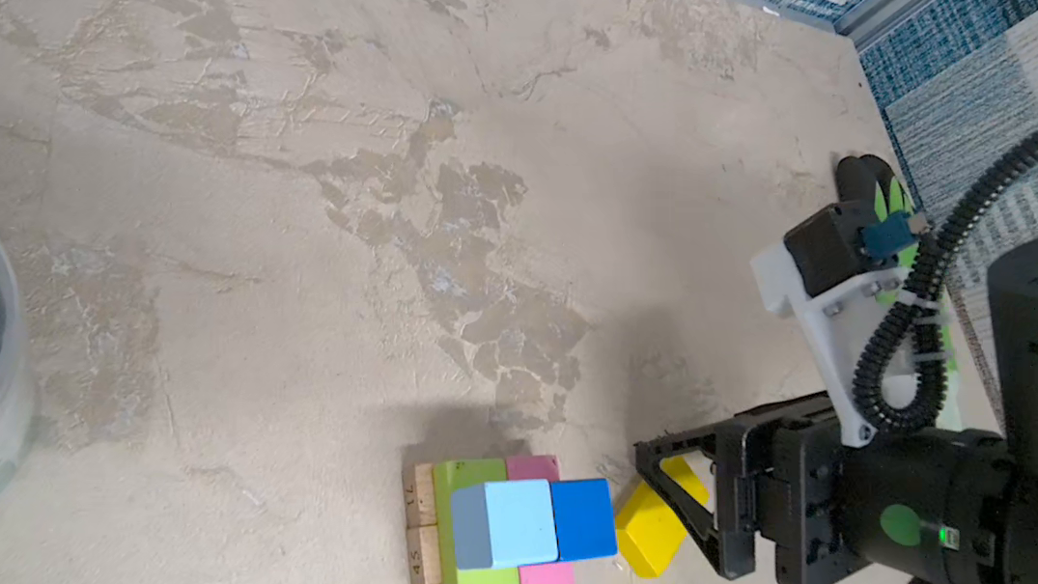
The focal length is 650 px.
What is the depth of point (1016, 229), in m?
0.605
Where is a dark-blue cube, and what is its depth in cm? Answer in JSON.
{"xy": [582, 499], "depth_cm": 26.5}
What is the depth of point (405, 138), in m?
0.353
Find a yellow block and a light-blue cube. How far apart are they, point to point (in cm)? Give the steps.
Yellow block: pixel (654, 535), depth: about 33.5 cm
Light-blue cube: pixel (499, 514), depth: about 24.5 cm
Difference in the image plane: about 9.2 cm
Depth difference = 33.5 - 24.5 = 9.0 cm
Total distance = sqrt(difference in the image plane^2 + depth difference^2) = sqrt(9.2^2 + 9.0^2) = 12.9 cm
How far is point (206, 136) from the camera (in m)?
0.298
